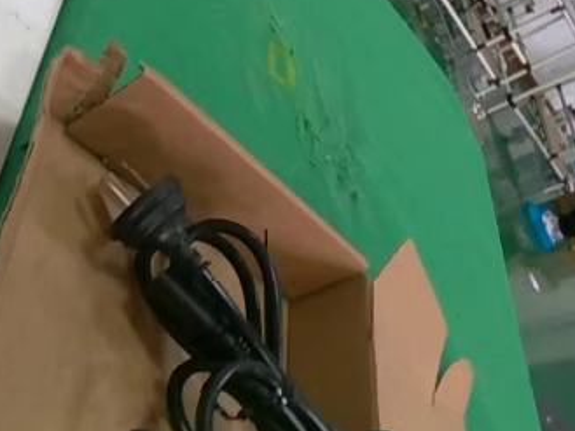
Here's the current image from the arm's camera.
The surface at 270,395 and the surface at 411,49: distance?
615 millimetres
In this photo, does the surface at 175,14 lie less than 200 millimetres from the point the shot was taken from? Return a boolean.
false
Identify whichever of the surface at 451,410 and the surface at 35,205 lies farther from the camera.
the surface at 451,410
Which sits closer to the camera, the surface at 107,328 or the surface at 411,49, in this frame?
the surface at 107,328
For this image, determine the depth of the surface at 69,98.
272 millimetres
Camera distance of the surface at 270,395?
277 millimetres
